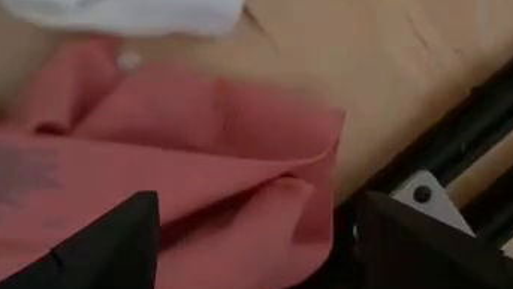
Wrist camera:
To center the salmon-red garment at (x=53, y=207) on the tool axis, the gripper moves 74 millimeters left and 42 millimeters down.
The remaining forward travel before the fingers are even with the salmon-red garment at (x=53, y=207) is 74 millimeters.
